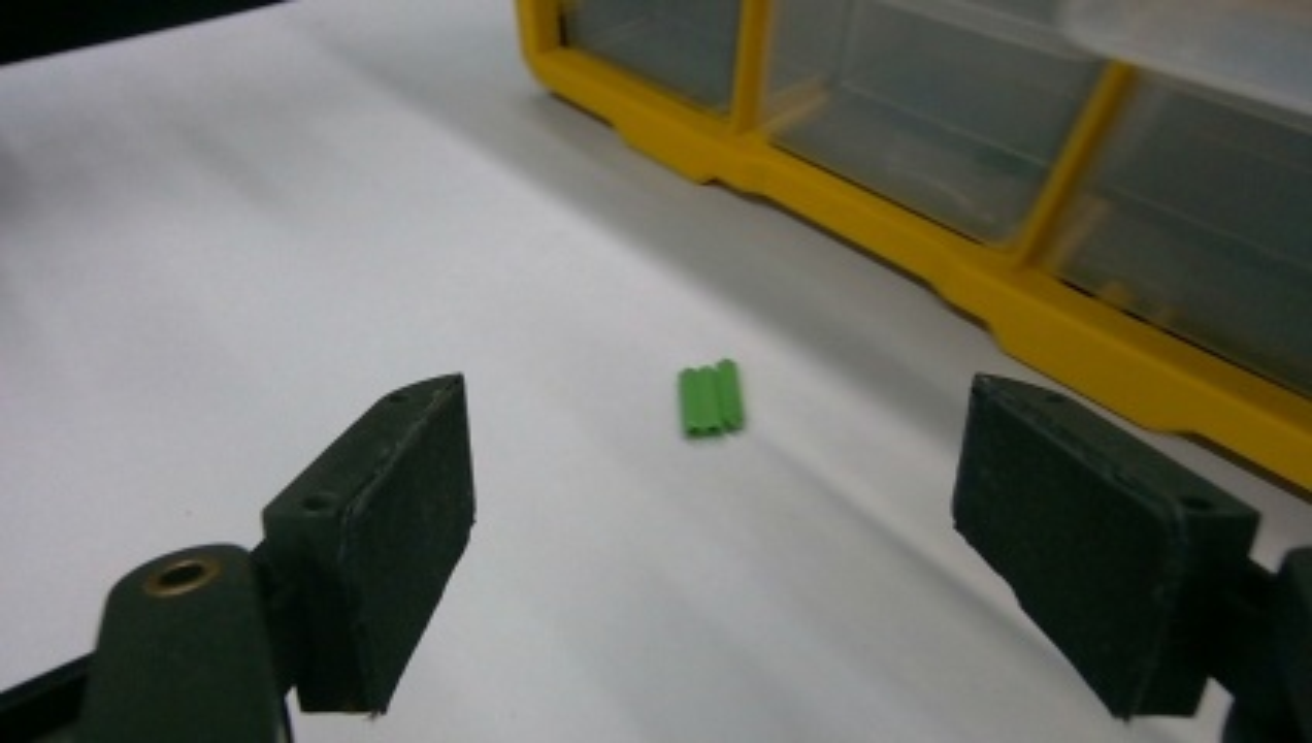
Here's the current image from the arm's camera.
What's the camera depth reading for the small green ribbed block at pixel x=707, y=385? 8.4 inches
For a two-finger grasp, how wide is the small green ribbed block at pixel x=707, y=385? 0.7 inches
